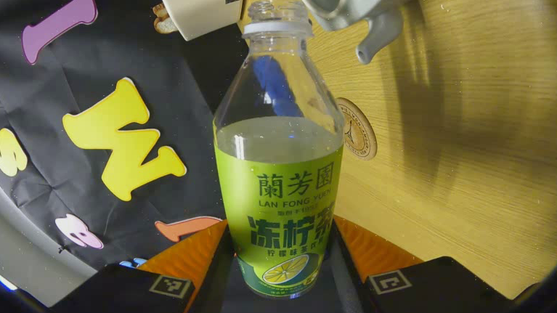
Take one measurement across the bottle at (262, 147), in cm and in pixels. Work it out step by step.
Physical span ~ 4.9 cm
Opposite edges: (215, 144), (340, 152)
Apparent span = sqrt((340 - 215)**2 + (152 - 144)**2) = 125 px
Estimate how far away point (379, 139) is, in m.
0.28
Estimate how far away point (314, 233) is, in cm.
9.2
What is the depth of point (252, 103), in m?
0.09
